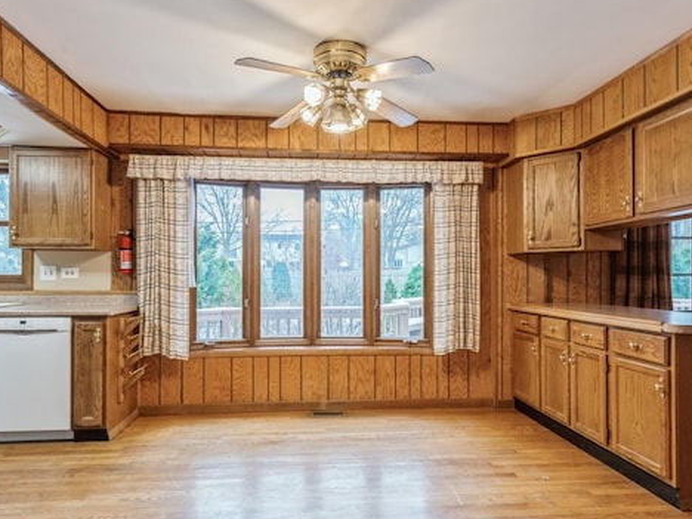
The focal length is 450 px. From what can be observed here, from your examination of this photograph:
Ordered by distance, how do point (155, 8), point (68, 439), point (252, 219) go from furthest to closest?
point (252, 219) > point (68, 439) > point (155, 8)

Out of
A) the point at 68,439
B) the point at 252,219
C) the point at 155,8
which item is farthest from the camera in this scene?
the point at 252,219

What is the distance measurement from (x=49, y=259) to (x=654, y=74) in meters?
4.33

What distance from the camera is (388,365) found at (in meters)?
3.82

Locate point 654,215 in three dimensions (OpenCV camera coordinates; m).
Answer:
(1.83, -0.26, 2.73)

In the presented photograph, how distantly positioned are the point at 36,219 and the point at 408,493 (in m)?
3.14

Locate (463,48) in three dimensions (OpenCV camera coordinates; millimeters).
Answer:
(628, -1133, 2437)

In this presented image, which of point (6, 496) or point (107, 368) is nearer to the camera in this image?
point (6, 496)

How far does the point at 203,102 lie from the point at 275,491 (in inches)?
100

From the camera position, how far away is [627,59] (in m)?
2.58

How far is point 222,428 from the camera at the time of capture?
332 centimetres

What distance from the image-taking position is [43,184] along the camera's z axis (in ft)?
10.8

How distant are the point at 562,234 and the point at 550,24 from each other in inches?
66.3

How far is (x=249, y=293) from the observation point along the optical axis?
3.83m

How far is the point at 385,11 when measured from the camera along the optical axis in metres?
2.06

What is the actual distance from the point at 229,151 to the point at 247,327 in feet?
4.77

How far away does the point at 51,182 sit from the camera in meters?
3.28

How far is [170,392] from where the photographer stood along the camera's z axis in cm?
365

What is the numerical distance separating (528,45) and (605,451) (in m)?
2.40

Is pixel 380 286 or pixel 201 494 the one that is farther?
pixel 380 286

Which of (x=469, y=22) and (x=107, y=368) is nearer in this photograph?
(x=469, y=22)

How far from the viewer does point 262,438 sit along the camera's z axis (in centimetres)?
312

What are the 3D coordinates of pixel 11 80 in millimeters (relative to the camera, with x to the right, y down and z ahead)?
(-1648, -879, 2189)
